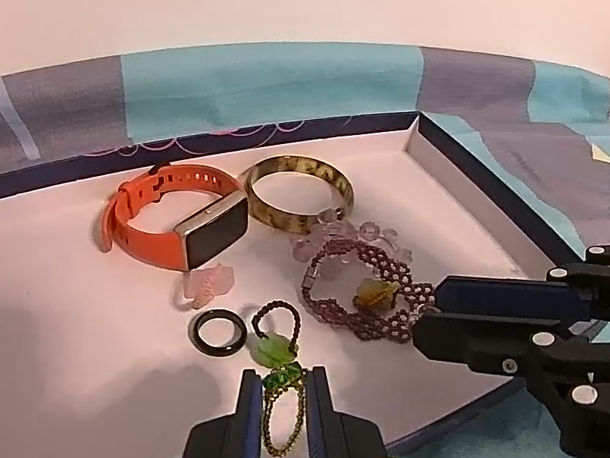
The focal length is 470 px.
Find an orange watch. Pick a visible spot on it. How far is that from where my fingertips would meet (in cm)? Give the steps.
Where the fingertips would meet: pixel (279, 386), depth ≈ 13.1 cm
Orange watch: pixel (201, 236), depth ≈ 20.6 cm
Forward = object depth - fingertip depth = 20.6 - 13.1 = 7.5 cm
Right of the fingertips ≈ -3.5 cm
Down from the fingertips ≈ -4.8 cm
Straight-line distance = sqrt(forward^2 + right^2 + down^2) = sqrt(7.5^2 + (-3.5)^2 + (-4.8)^2) = 9.6 cm
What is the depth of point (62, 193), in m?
0.226
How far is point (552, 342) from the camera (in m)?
0.118
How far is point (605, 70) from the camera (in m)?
0.498
